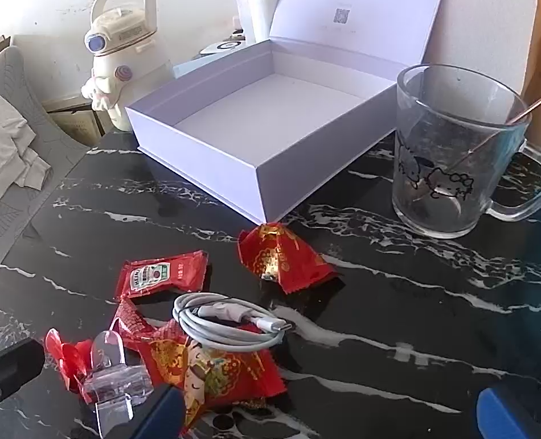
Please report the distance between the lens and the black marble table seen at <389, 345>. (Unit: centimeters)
19 cm
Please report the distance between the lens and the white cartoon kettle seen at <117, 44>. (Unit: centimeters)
34 cm
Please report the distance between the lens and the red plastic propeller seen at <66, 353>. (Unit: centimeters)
19 cm
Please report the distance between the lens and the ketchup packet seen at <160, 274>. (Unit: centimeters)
25 cm
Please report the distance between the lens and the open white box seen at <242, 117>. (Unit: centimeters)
40 cm
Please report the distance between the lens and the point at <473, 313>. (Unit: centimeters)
20 cm
